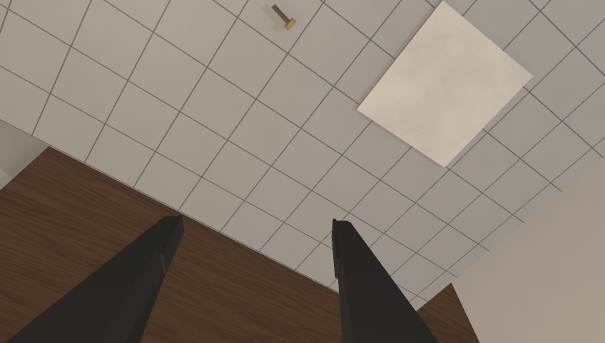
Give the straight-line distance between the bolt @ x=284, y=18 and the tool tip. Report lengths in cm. About 24.1cm.
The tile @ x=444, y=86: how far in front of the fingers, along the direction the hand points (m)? About 0.251m.
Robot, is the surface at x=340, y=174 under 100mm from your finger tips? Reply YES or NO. NO.
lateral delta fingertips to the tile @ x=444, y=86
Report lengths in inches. Right: 4.9in.
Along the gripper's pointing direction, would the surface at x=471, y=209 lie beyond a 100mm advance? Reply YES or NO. YES.
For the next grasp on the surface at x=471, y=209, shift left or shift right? Right.
